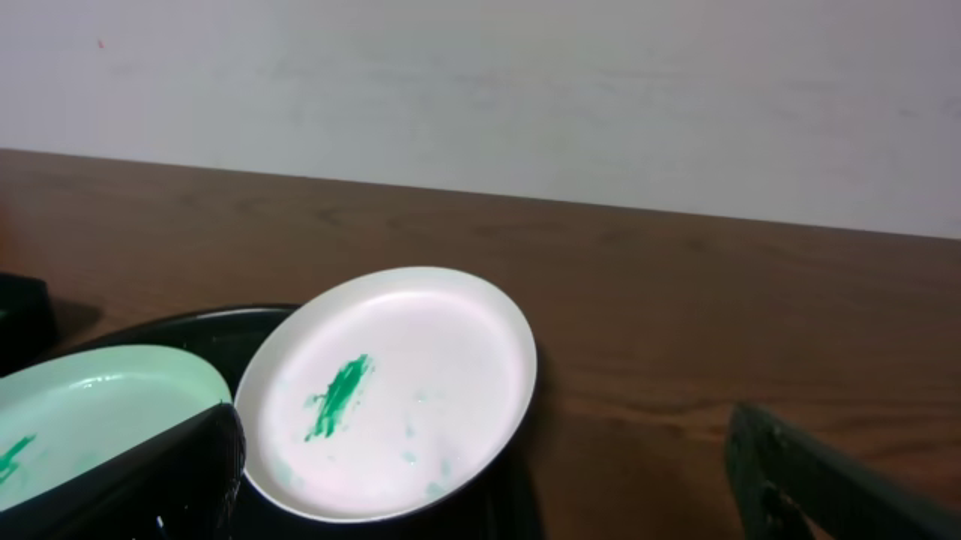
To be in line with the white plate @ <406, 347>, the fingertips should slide 4.8 cm left.
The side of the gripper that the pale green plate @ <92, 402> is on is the left.
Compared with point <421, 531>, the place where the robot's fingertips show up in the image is higher.
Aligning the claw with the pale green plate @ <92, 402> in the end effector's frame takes 25.1 cm left and 13.9 cm down.
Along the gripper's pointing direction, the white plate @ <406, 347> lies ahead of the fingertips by 20.1 cm.
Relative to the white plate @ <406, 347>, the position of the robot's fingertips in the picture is lower.
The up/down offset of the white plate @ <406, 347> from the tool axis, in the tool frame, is 11.2 cm down.
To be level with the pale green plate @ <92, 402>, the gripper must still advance 17.5 cm.
